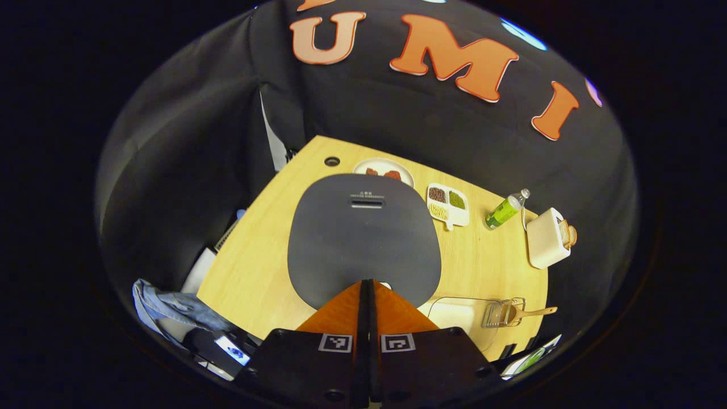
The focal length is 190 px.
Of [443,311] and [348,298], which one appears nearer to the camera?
[348,298]

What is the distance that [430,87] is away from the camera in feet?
1.383

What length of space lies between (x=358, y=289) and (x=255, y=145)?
1.087 metres

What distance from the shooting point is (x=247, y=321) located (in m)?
0.269

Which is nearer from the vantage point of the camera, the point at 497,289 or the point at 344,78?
the point at 497,289

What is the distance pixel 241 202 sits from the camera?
97.1cm

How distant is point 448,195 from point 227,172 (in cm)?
102.6

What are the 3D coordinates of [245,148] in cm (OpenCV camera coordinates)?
(-65.3, -36.7, 80.1)

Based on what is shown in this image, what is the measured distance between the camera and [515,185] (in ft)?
1.615

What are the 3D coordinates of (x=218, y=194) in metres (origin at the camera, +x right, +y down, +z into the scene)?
(-0.760, -0.075, 0.729)

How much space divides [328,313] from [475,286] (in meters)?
0.462

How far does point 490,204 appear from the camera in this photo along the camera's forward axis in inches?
22.50

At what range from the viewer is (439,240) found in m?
0.459

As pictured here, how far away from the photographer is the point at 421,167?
2.176 feet

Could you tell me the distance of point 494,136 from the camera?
442 millimetres

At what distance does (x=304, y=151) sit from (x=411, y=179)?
441 millimetres

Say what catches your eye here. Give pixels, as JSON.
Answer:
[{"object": "lidded rice cooker", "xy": [363, 238]}]

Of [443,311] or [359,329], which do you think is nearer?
[359,329]
